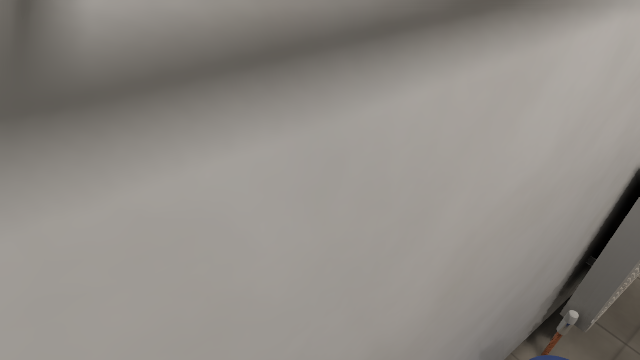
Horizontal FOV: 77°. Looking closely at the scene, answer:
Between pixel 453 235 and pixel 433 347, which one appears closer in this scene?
pixel 453 235

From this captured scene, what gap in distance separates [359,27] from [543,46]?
0.194 meters

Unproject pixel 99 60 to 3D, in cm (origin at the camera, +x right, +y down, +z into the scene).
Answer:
(-7.1, -3.9, 12.9)

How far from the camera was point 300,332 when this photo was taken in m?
0.309

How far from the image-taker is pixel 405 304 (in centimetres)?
41.7

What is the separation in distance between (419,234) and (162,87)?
260 millimetres

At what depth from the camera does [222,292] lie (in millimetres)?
227

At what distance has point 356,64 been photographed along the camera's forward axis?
19.8 cm

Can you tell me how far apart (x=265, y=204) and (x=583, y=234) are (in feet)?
2.850

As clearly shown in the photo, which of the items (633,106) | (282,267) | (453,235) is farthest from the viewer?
(633,106)

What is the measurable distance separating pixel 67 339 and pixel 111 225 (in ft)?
0.204

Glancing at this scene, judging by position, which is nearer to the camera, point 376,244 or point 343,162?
point 343,162

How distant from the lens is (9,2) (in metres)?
0.109

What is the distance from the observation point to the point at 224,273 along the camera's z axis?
0.721ft

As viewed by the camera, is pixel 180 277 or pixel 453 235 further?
pixel 453 235

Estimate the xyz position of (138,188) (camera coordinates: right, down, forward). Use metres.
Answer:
(-0.073, 0.003, 0.161)

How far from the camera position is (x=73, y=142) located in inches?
5.40

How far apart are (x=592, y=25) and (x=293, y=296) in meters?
0.331

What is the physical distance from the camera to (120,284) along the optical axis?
18.1 cm

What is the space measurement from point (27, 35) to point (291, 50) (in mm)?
92

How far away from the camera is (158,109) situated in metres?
0.149

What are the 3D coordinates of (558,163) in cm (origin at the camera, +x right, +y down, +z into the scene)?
(28.7, -2.0, 48.0)

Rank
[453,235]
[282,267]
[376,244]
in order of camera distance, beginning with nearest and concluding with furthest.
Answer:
[282,267], [376,244], [453,235]
